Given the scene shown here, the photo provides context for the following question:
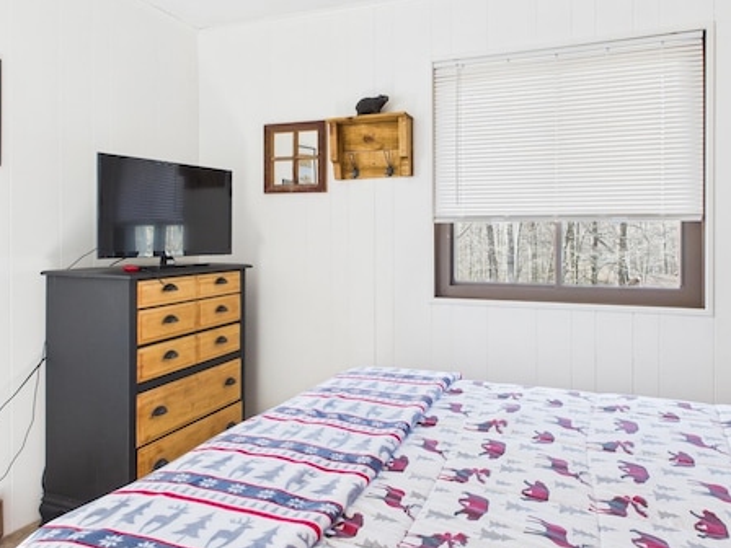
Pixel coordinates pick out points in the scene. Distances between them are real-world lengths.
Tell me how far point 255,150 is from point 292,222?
0.50m

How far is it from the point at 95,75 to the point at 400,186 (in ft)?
5.31

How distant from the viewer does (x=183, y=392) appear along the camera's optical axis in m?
2.67

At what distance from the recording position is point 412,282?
308 cm

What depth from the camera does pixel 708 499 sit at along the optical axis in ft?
4.20

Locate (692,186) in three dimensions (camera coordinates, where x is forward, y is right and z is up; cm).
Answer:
(258, 147, 40)

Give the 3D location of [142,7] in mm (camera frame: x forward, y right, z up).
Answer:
(3043, -1201, 1442)

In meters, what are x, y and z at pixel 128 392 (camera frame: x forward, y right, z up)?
(2.37, -0.95, -0.47)

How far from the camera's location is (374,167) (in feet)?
10.1

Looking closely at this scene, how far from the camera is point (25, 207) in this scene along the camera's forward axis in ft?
8.16

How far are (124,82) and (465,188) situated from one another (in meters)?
1.85

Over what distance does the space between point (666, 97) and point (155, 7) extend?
2.67 meters

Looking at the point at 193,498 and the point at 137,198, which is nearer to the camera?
the point at 193,498

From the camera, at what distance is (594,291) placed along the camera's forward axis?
2835 mm

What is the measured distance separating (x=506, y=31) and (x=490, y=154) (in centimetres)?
61

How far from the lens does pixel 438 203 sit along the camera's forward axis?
3.03 meters

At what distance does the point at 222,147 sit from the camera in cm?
348

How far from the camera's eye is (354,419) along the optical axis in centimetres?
174

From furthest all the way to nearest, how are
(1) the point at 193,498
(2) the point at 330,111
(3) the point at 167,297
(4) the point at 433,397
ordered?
(2) the point at 330,111 → (3) the point at 167,297 → (4) the point at 433,397 → (1) the point at 193,498

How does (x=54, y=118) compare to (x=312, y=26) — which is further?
(x=312, y=26)

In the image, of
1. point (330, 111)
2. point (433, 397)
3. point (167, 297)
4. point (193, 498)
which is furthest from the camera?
point (330, 111)

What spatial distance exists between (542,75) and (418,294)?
4.15ft

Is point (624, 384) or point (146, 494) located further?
point (624, 384)
